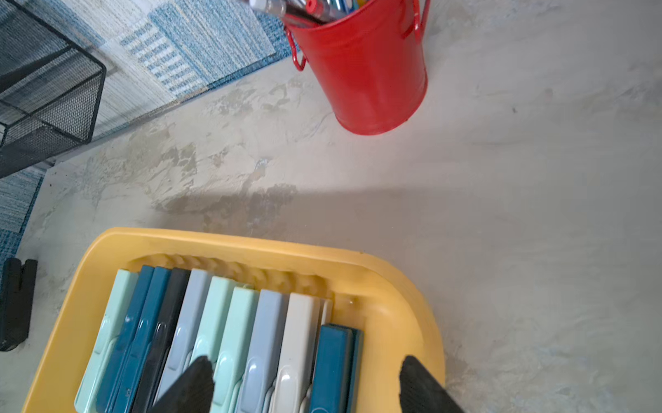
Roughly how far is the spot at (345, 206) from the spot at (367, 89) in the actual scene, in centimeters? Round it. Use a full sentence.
Measured point to point, the spot at (345, 206) and the spot at (367, 89) are 9 centimeters apart.
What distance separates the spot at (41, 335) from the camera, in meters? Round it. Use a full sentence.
In this image, the depth of the spot at (41, 335) is roughly 0.37 meters.
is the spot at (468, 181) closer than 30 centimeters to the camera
yes
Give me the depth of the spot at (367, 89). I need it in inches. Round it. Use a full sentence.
From the viewpoint of this photo, the spot at (367, 89) is 9 inches away.
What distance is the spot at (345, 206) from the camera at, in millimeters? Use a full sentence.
Seen from the camera, the spot at (345, 206) lies at a depth of 262 millimeters.
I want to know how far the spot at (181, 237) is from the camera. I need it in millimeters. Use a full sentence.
In this image, the depth of the spot at (181, 237) is roughly 225 millimeters.
